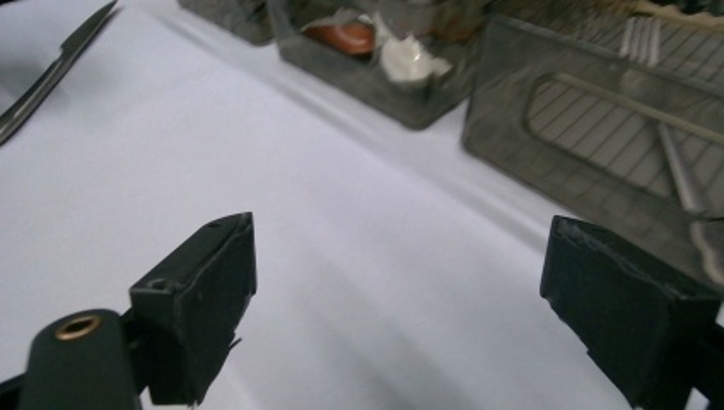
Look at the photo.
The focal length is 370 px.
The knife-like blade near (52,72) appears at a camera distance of 29.5 centimeters.
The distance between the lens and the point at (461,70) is 22.4 centimeters.
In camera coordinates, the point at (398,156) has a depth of 21.5 centimeters.
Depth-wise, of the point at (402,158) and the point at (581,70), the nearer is the point at (581,70).
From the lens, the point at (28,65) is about 31.6 centimeters away.
